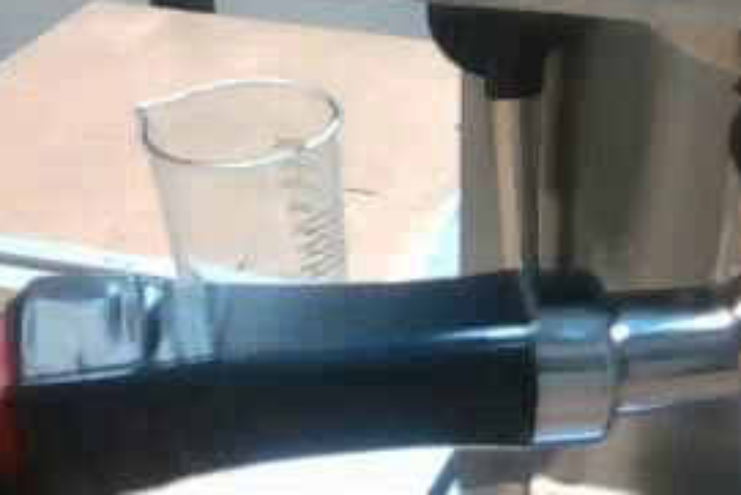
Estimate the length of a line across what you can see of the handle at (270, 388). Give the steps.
Real size ~ 7.2 cm
Endpoints: (15, 390), (537, 386)
Size in the image = sqrt((537 - 15)**2 + (390 - 386)**2) = 522 px
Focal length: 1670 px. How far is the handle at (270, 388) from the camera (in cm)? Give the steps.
Distance from the camera = focal length * real size / size in the image = 1670 * 7.2 / 522 = 23.0 cm
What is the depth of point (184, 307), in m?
0.235
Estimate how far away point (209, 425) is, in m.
0.230
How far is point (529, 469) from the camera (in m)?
0.400
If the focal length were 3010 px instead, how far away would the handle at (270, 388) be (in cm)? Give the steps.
Distance from the camera = focal length * real size / size in the image = 3010 * 7.2 / 522 = 41.5 cm
